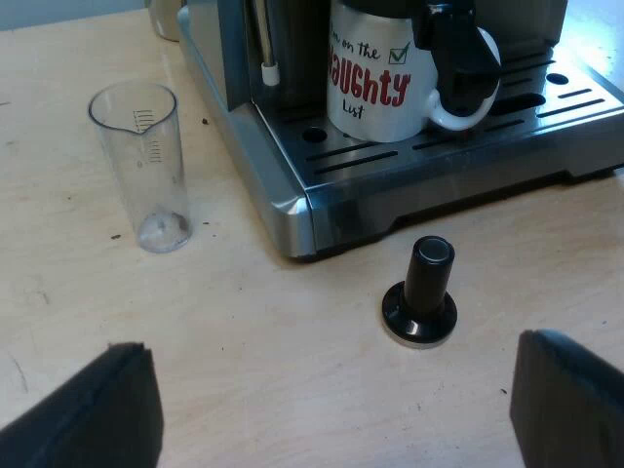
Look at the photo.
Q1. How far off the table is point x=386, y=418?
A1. 0.0cm.

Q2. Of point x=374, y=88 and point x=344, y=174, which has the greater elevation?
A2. Point x=374, y=88.

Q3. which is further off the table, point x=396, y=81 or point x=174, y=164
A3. Point x=396, y=81.

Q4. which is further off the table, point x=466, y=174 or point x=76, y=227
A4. Point x=466, y=174.

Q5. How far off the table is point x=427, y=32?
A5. 18.7cm.

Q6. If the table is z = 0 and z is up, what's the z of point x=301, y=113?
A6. 5.7cm.

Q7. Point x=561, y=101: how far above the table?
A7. 5.7cm.

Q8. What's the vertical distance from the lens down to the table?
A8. 32.3cm.

